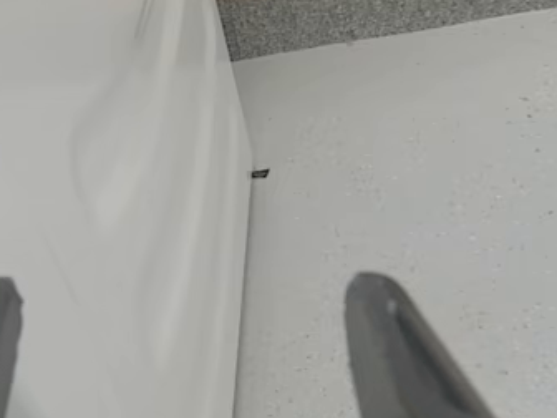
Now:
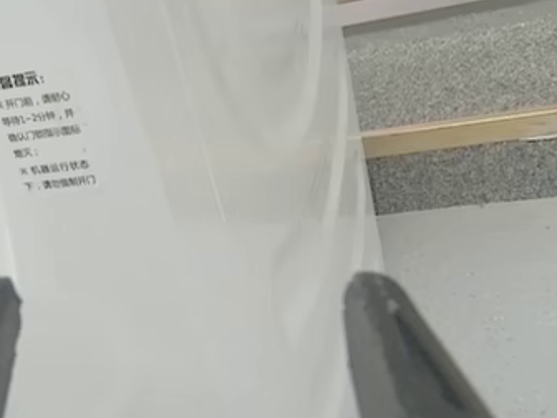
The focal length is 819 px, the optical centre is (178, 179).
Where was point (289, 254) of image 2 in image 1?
[99, 121]
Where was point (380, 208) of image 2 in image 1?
[239, 52]
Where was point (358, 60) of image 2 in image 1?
out of view
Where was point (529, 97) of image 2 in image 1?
out of view
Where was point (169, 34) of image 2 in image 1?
out of view
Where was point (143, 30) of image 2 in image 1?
out of view
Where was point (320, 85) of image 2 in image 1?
out of view
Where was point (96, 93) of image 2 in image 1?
out of view
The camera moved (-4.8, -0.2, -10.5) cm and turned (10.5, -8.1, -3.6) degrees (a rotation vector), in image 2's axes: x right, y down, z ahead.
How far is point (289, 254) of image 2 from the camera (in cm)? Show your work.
Same point in image 1: (99, 121)
Lens distortion: small
Corrected for the turn = (99, 121) rotated by (-10.5, 8.1, 3.6) degrees = (214, 270)
Parallax in x = 214 - 289 = -75 px
Pixels from centre = 214 - 178 = 36 px
Depth = (focal length × move right - pixels from centre × move ahead) / parallax = (819 × (-4.8) - 36 × (-10.5)) / (-75) = (-3931.2 - (-378)) / (-75) = -3553.2 / (-75) = 47.4 cm
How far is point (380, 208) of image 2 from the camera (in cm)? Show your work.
Same point in image 1: (239, 52)
Lens distortion: small
Corrected for the turn = (239, 52) rotated by (-10.5, 8.1, 3.6) degrees = (360, 210)
Parallax in x = 360 - 380 = -20 px
Pixels from centre = 360 - 178 = 182 px
Depth = (focal length × move right - pixels from centre × move ahead) / parallax = (819 × (-4.8) - 182 × (-10.5)) / (-20) = (-3931.2 - (-1911)) / (-20) = -2020.2 / (-20) = 101.0 cm
